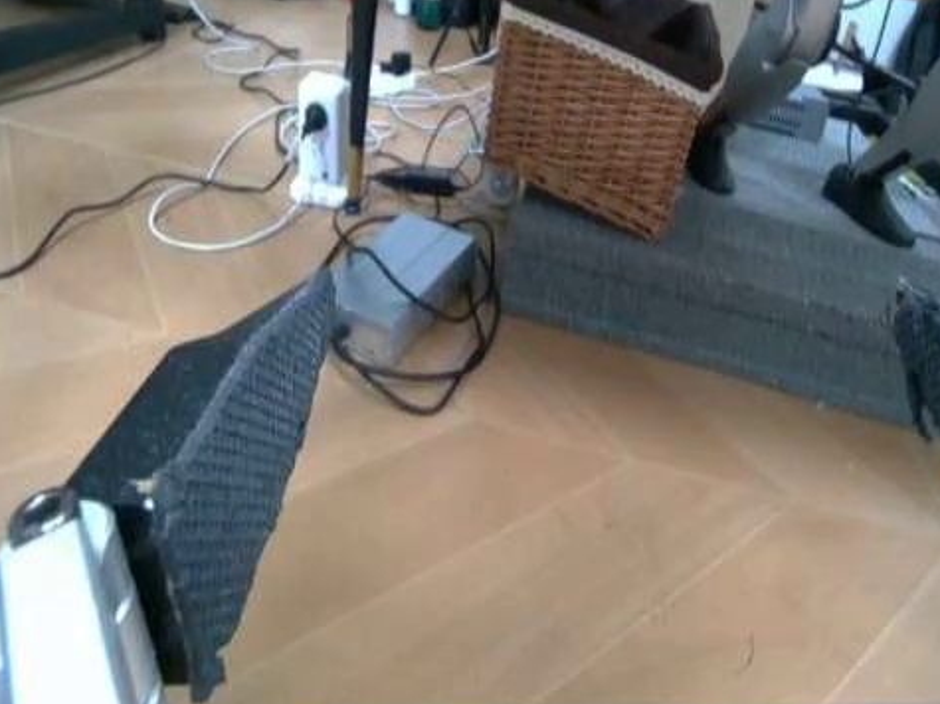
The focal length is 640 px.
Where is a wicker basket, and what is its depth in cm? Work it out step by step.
Location: (590, 121)
Opposite edges: (496, 84), (684, 167)
Size in pixels = sqrt((684 - 496)**2 + (167 - 84)**2) = 206 px
Actual size ~ 28.7 cm
Distance from the camera = focal length * actual size / size in pixels = 640 * 28.7 / 206 = 89.2 cm
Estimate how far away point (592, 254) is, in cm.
93.0
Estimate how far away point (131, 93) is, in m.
1.368
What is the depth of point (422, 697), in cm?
52.5
